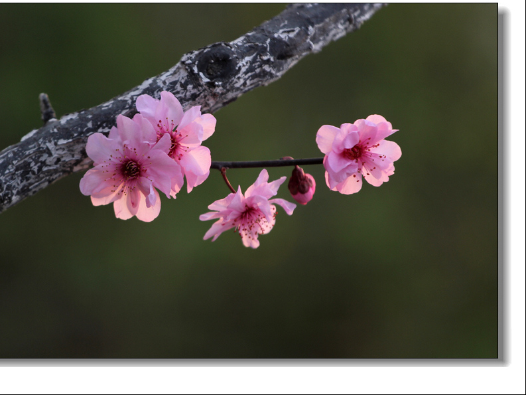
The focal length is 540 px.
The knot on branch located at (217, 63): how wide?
0.5 inches.
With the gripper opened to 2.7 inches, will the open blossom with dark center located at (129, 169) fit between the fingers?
Yes.
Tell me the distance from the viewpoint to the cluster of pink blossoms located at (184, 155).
6.3 inches.
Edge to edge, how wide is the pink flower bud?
0.3 inches.
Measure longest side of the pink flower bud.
0.5 inches.
